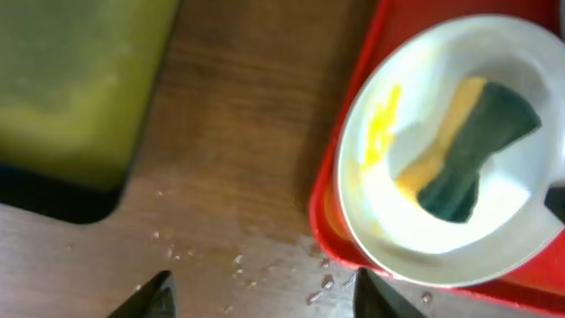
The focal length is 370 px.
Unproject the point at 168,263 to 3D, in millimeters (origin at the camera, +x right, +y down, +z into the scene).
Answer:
(-83, 76, 262)

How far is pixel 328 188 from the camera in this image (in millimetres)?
263

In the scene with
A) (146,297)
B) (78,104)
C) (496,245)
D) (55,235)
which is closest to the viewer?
(146,297)

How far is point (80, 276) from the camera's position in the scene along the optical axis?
0.835ft

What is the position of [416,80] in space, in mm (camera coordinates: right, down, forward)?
(92, -53, 253)

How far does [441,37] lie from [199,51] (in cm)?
15.8

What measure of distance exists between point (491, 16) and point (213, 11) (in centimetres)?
17.5

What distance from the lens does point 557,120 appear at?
0.898 ft

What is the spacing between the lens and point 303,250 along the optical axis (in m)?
0.276

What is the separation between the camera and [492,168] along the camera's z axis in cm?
27.8

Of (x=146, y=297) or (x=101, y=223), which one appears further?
(x=101, y=223)

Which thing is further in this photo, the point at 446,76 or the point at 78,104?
the point at 446,76

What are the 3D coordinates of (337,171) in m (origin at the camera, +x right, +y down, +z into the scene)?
(0.036, 0.009, 0.248)

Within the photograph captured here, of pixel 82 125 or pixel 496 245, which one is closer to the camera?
pixel 82 125

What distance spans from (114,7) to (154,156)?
0.311 feet

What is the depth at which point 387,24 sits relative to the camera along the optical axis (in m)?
0.244

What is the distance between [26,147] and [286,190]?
17.3 centimetres

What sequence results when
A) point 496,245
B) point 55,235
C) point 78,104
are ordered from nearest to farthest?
point 78,104, point 55,235, point 496,245

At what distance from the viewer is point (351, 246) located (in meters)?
0.275

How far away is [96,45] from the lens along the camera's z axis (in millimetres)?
219

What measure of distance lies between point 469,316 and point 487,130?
6.73 inches

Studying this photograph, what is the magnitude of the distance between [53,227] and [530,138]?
1.145 ft

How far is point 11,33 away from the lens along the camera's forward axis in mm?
210
